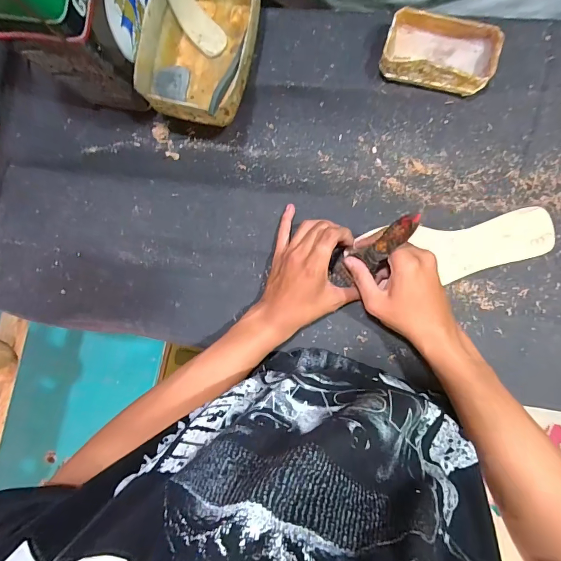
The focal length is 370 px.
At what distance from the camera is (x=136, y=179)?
1.709 feet

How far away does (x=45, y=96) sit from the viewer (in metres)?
0.544

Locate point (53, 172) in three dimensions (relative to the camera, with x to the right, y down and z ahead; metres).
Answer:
(-0.327, -0.155, 0.533)

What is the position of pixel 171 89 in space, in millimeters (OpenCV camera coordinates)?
(-143, -251, 487)

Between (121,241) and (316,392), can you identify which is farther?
(121,241)

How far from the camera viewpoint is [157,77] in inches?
18.72

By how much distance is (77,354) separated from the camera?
0.837m

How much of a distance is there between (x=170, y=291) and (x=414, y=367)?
331mm

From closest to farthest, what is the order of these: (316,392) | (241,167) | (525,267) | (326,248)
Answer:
(316,392)
(326,248)
(525,267)
(241,167)

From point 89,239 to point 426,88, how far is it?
0.488 metres

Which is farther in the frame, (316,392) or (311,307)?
(311,307)

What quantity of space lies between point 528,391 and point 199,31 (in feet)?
2.012

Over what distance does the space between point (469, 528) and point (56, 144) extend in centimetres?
68.4

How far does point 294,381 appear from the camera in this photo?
0.337 metres

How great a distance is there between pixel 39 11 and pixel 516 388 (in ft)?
2.028

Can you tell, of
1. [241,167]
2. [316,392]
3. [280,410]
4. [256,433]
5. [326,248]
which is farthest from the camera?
[241,167]

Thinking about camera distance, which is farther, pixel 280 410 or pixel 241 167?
pixel 241 167

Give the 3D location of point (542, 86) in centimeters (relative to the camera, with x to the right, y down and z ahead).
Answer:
(32.1, -23.9, 45.5)

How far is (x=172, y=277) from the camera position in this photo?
1.653ft

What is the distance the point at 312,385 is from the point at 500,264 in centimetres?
28.3

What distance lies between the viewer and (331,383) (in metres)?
0.353

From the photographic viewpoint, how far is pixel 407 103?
480 millimetres

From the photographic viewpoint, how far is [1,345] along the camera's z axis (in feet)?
1.769
